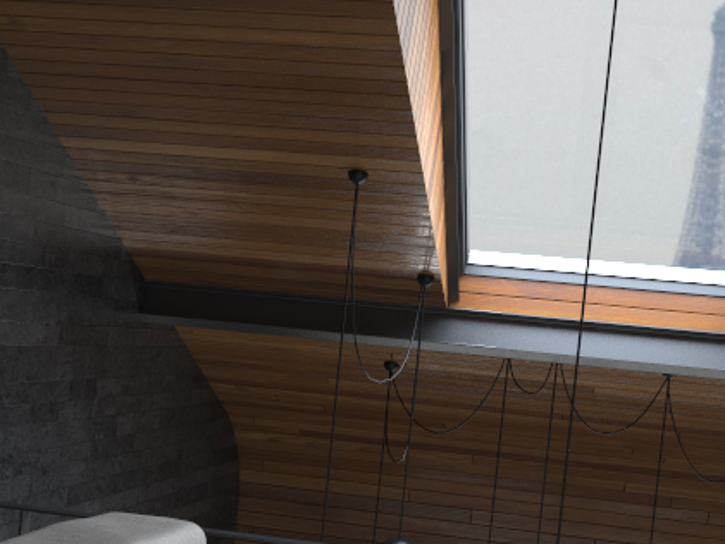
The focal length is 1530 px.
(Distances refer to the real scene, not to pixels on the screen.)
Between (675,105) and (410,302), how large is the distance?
4.69ft

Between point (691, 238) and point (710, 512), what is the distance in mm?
2548

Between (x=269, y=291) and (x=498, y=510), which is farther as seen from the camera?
(x=498, y=510)

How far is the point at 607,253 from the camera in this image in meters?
6.66

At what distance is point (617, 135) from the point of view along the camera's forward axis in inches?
243

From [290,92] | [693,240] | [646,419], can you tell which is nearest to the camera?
[290,92]

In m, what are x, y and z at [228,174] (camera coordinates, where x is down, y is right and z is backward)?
(-0.37, -0.51, -5.83)

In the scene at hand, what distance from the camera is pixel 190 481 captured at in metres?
7.96

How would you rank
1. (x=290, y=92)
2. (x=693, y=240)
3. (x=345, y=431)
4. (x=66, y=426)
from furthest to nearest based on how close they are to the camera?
1. (x=345, y=431)
2. (x=693, y=240)
3. (x=66, y=426)
4. (x=290, y=92)

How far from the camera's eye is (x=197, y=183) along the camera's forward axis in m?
5.94

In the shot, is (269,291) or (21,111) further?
(269,291)

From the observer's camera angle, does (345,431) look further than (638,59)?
Yes

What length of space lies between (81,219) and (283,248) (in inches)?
33.8

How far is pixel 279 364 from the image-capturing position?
771 cm

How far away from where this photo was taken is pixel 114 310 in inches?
257

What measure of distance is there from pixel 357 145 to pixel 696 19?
1328 mm

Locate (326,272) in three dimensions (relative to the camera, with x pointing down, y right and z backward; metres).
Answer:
(0.01, -0.16, -6.55)

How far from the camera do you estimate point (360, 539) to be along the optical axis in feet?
29.3

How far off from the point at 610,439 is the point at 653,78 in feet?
8.61

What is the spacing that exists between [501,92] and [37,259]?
1.93 metres

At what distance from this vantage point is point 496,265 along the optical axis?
6768mm

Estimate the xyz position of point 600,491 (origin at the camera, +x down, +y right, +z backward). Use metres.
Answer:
(1.23, 1.33, -8.57)

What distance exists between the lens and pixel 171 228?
251 inches
